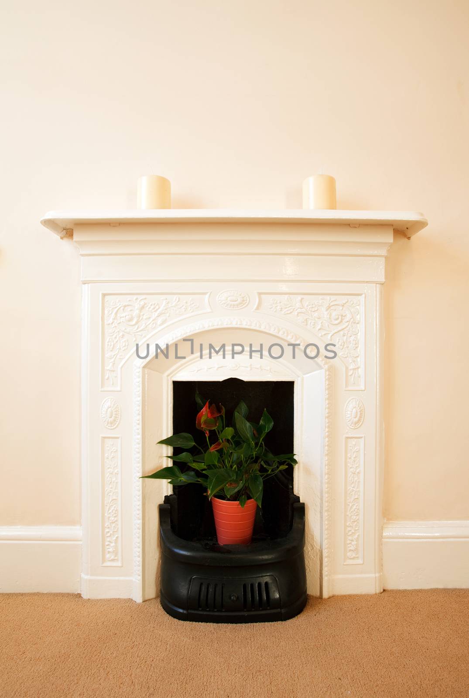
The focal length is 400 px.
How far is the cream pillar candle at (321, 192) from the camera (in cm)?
147.0
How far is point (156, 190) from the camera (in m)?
1.45
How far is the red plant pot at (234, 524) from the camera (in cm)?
150.2
